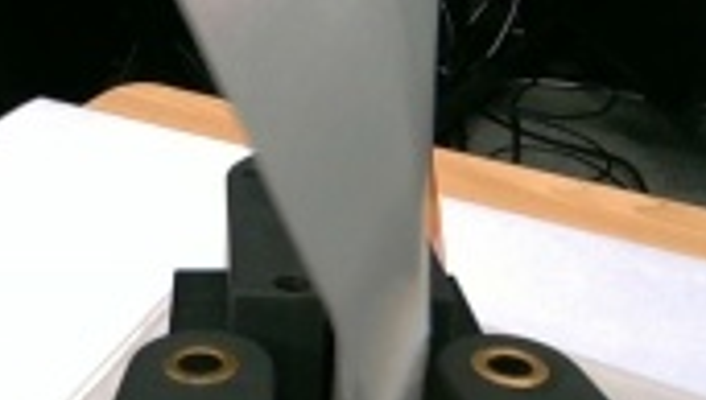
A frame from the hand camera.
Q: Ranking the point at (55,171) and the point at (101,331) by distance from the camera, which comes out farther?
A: the point at (55,171)
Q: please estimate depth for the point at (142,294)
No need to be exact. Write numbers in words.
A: thirty-six centimetres
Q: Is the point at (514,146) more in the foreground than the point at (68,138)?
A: no
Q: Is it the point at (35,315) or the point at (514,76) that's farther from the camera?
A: the point at (514,76)
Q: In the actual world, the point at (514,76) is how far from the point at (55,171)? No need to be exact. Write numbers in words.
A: one hundred sixty-one centimetres
